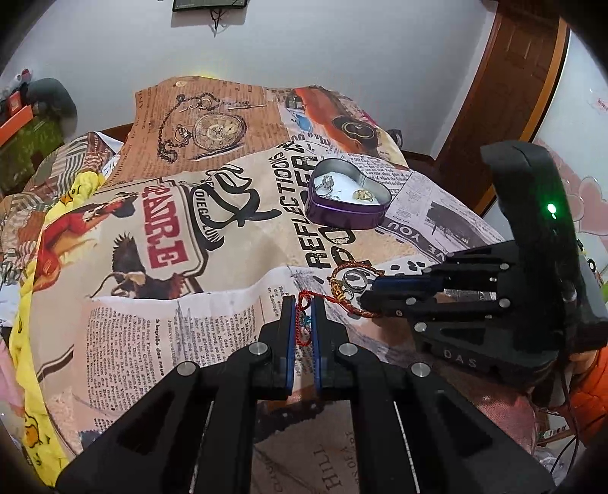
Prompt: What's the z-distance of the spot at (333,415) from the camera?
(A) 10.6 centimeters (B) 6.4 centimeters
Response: A

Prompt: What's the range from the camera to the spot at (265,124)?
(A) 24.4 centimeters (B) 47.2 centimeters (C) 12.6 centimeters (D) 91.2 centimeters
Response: B

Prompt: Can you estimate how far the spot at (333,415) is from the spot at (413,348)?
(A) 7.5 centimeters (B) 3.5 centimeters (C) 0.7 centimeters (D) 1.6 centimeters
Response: A

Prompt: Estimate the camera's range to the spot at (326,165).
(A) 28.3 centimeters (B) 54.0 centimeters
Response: A

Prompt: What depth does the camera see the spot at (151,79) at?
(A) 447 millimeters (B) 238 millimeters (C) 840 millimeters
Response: C

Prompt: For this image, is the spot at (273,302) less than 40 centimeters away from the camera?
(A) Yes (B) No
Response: A

